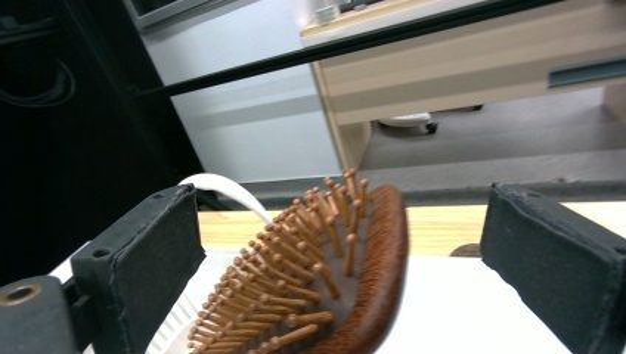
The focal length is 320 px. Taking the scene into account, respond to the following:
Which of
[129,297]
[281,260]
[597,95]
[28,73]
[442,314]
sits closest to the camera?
[129,297]

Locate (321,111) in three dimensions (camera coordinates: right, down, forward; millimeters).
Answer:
(38, -280, 1376)

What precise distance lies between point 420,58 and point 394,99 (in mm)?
184

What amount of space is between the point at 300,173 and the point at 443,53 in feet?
2.671

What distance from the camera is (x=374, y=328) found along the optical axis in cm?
8.3

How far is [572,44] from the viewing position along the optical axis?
3.293 ft

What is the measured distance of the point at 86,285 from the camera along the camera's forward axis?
6.3 centimetres

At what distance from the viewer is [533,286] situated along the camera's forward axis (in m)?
0.077

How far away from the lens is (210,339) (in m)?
0.094

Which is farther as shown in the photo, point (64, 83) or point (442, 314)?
point (64, 83)

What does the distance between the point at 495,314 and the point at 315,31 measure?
1153 millimetres

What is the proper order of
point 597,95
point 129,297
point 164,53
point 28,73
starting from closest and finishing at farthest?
point 129,297, point 28,73, point 164,53, point 597,95

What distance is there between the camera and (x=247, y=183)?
1.724 meters

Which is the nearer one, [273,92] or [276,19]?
[276,19]

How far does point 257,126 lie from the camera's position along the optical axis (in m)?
1.502

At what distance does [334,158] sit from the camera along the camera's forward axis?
1493mm

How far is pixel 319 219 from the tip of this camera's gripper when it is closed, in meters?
0.019

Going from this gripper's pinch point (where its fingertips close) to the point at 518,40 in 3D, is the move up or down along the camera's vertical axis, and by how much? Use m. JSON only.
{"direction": "up", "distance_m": 0.452}

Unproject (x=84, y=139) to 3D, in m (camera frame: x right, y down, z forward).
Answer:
(-0.893, -0.147, 1.251)

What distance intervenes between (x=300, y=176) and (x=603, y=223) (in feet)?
4.456

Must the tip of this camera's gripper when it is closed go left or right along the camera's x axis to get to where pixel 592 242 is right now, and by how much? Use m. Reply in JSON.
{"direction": "right", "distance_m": 0.047}

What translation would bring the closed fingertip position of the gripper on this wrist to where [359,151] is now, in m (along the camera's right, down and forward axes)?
(0.243, -0.143, 1.603)

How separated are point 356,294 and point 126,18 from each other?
144.4cm

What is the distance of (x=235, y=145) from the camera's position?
1599 millimetres

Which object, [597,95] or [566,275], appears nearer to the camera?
[566,275]

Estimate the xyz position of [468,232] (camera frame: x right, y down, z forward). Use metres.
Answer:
(0.160, 0.057, 0.326)

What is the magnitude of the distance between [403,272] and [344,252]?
0.059 ft
